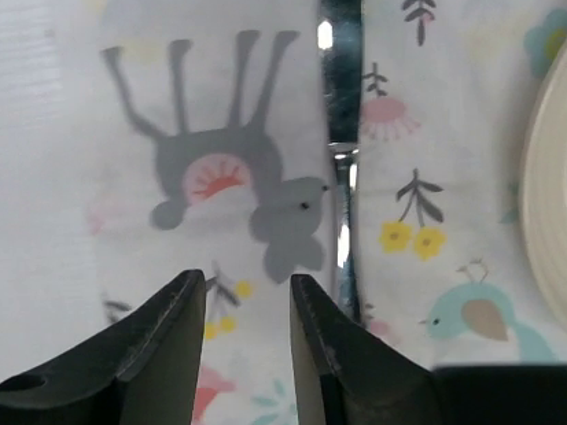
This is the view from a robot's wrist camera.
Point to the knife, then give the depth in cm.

(341, 50), 20 centimetres

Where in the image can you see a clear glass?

No clear glass in view.

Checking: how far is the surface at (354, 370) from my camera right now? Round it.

8 centimetres.

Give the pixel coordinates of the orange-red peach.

No orange-red peach in this image.

